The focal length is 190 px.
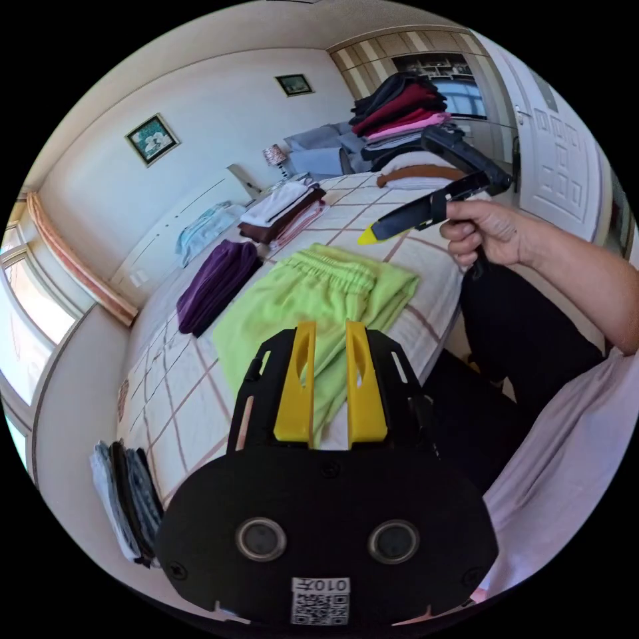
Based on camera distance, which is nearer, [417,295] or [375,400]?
[375,400]

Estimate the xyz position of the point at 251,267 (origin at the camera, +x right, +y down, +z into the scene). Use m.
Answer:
(-0.260, -0.214, 0.644)

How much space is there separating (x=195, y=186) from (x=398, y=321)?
2.646 m

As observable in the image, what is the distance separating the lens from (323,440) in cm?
27.5

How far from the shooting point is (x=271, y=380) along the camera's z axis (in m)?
0.081

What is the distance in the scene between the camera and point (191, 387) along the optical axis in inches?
17.55

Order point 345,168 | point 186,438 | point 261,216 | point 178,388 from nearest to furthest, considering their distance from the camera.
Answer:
1. point 186,438
2. point 178,388
3. point 261,216
4. point 345,168

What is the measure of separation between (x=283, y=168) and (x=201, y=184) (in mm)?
1163

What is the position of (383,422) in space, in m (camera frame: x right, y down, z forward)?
(0.024, 0.038, 0.065)

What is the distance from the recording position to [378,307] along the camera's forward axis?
1.078ft

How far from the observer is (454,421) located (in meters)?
0.307

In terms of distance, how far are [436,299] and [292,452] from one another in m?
0.406

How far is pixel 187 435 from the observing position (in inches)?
13.85

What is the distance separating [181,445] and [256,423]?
1.693 feet

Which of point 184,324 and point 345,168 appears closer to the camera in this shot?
point 184,324

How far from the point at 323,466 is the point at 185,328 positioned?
2.187ft

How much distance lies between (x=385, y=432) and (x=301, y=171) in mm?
2999

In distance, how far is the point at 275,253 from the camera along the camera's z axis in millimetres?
674

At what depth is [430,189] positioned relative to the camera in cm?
53.1

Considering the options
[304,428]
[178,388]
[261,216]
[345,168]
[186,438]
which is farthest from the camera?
[345,168]

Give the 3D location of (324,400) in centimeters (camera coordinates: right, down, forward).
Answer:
(0.4, 12.0, 28.7)

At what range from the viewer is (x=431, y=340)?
338 millimetres

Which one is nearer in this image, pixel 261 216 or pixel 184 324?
pixel 184 324
